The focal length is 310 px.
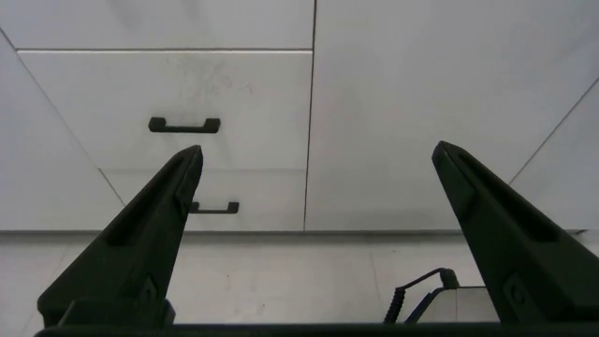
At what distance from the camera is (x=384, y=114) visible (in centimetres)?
45.4

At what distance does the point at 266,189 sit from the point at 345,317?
1.157ft

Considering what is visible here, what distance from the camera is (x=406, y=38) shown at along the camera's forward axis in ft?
1.211

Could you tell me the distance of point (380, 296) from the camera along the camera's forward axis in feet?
2.340

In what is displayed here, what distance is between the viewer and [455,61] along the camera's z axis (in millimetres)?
393

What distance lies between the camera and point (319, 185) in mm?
577

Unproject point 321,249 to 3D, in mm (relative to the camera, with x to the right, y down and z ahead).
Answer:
(63, 194, 782)

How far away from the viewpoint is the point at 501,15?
13.81 inches

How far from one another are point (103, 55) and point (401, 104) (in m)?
0.407

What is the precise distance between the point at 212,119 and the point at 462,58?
0.353m

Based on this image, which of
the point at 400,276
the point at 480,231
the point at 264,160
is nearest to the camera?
the point at 480,231

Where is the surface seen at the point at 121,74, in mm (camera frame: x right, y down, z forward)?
(-236, -134, 408)

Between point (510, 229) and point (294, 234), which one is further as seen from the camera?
point (294, 234)

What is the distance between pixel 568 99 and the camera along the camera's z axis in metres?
0.441

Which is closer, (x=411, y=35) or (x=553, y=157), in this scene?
(x=411, y=35)

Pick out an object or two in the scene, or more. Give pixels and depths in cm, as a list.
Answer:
- drawers [184,124]: 46.9 cm

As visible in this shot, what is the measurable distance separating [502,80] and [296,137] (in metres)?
0.302

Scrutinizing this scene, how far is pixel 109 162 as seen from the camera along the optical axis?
0.536 m
